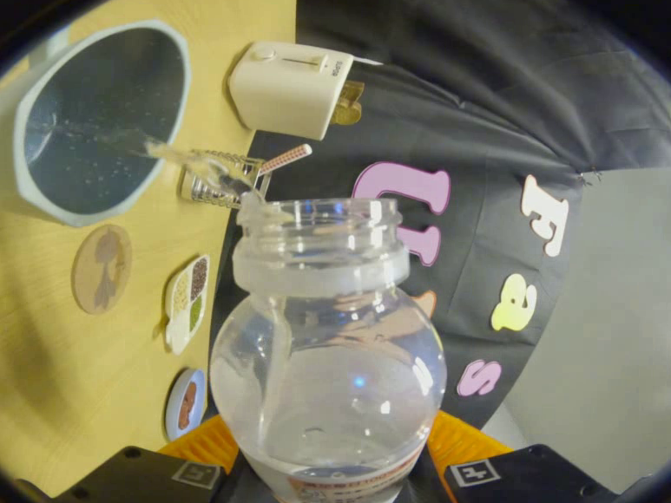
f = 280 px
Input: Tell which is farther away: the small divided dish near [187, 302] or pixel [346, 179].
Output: pixel [346, 179]
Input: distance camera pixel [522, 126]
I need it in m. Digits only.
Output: 0.805
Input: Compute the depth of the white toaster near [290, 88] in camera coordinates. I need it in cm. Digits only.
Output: 30.7
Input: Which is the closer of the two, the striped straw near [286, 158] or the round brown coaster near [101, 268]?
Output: round brown coaster
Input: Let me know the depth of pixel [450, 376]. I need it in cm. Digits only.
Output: 92.5
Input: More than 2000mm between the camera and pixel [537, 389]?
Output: No.
